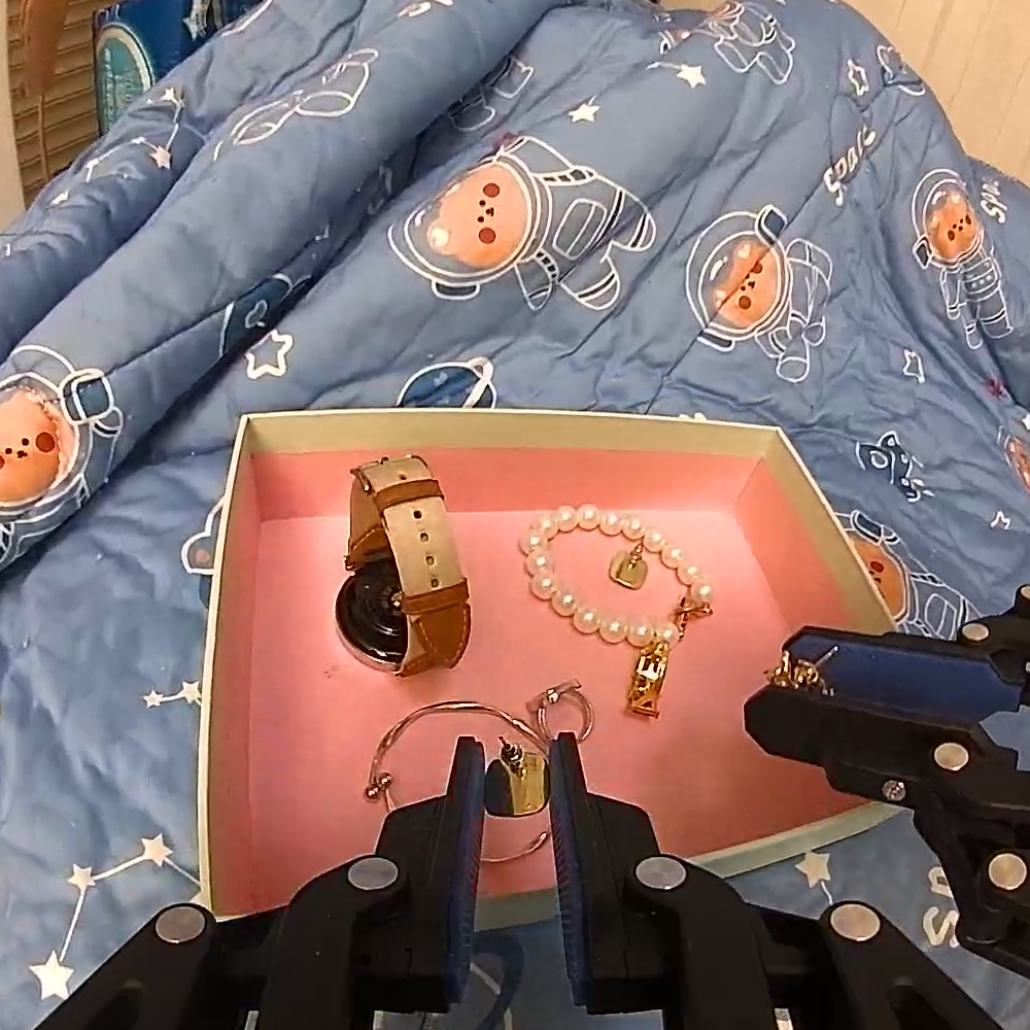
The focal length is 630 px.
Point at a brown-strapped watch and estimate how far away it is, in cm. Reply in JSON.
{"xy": [404, 596], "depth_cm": 15.5}
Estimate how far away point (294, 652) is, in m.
0.187
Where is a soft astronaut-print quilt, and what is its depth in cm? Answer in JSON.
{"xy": [552, 117], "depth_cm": 21.9}
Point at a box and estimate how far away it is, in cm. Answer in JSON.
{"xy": [295, 717], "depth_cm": 17.4}
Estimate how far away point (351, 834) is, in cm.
15.8
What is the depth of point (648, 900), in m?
0.073
